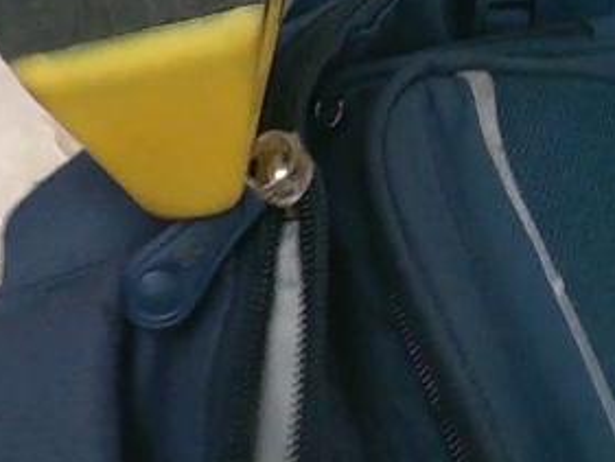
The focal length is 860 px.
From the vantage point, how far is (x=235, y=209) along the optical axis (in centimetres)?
14.4

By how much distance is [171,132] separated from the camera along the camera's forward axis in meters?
0.12

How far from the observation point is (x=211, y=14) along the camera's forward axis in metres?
0.11

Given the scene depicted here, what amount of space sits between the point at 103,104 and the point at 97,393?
5.2 cm

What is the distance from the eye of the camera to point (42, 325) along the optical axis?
0.15 metres

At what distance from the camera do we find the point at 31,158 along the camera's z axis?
28.4 centimetres

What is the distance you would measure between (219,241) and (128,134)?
27 mm

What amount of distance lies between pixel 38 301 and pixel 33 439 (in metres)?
0.03

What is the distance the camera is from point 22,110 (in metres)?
0.29

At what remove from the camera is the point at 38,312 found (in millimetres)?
153

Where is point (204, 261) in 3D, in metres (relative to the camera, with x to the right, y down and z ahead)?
(-0.017, 0.005, 0.142)

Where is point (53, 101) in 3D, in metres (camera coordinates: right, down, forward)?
(-0.035, -0.018, 0.117)

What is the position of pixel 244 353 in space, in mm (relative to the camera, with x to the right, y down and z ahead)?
(-11, 20, 143)

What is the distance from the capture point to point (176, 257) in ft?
0.47

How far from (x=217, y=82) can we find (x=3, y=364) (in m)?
0.07

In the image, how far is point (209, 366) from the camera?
0.14 meters
